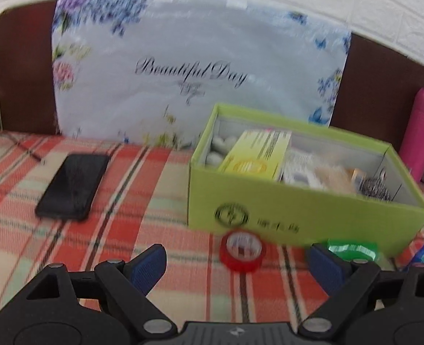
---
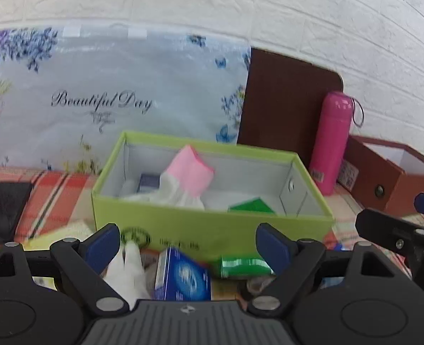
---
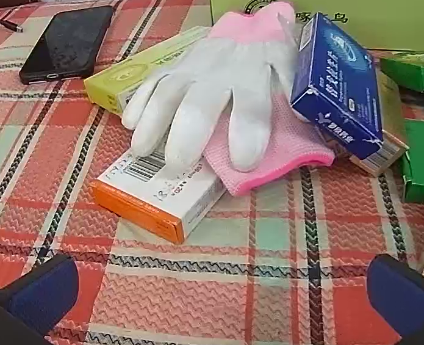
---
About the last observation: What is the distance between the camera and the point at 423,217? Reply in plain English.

Roughly 10.0 inches.

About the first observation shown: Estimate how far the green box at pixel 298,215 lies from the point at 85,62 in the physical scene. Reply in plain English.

Around 15.3 inches, point to point.

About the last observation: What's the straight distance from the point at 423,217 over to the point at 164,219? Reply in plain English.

I'd say 6.1 inches.

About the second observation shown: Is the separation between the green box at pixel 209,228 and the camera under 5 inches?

No

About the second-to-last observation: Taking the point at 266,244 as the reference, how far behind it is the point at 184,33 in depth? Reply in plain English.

About 9.8 inches.

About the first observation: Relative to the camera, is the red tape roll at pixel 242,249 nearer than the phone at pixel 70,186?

Yes

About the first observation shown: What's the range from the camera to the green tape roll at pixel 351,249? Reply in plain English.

About 9.0 inches from the camera.

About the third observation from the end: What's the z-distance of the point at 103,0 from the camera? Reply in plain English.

Roughly 13.1 inches.

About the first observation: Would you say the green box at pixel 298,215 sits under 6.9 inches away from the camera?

No

